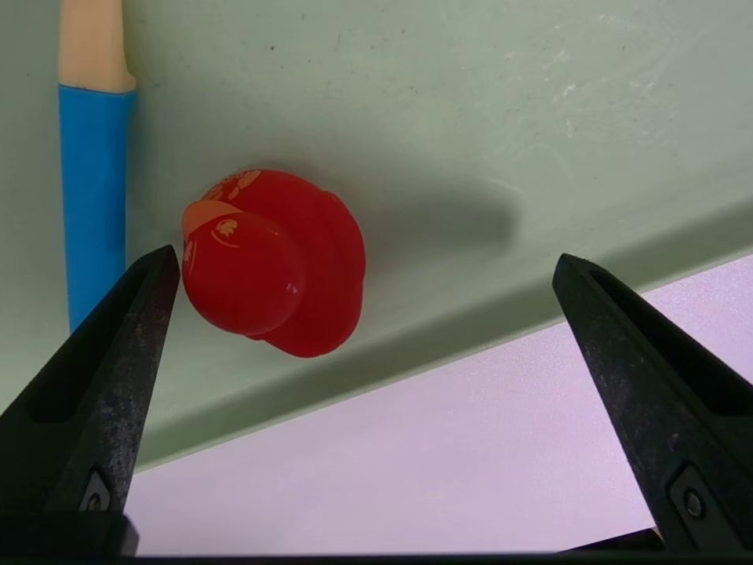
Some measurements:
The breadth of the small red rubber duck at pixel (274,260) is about 46 mm.
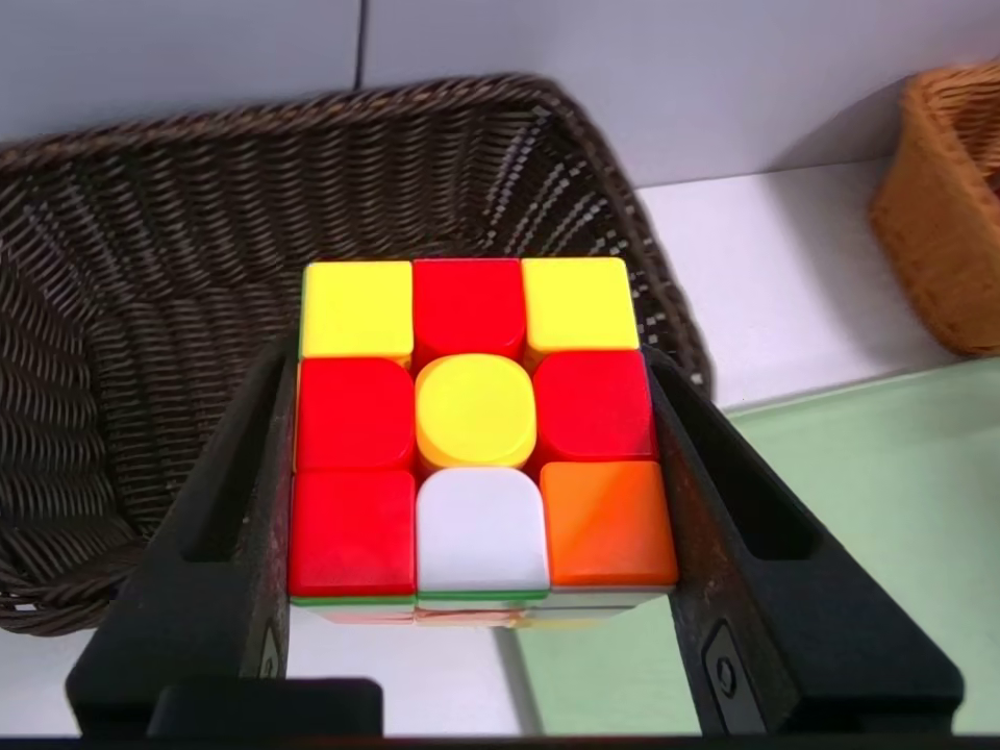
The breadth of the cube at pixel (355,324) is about 20 mm.
